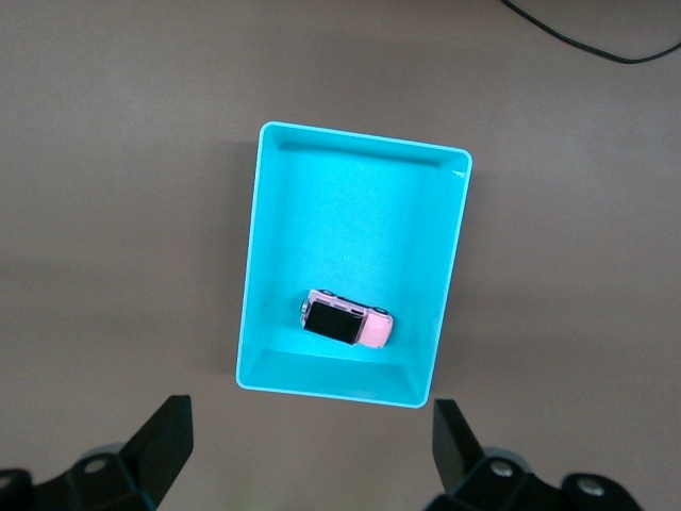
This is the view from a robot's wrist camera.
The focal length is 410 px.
**Say how far the bin at [350, 193] is from point [60, 221].**
39.9 cm

**Tell me the distance between point [164, 195] and point [196, 214].**
4.9 cm

**Which of the two, point [164, 195] or point [482, 465], is further from the camera?**
point [164, 195]

**How far into the scene is the bin at [350, 193], counting from the camera?**
56.2 cm

**How far back from the lens is point [60, 221]?**
55.7 cm

**What's the distance from my viewpoint to point [210, 30]?**
52.0 cm

**Tell me how far into the scene point [565, 213] sits, measured from the camera.**
57.4 cm

**Point [482, 465] is how far from point [565, 213]?**
55.5 cm

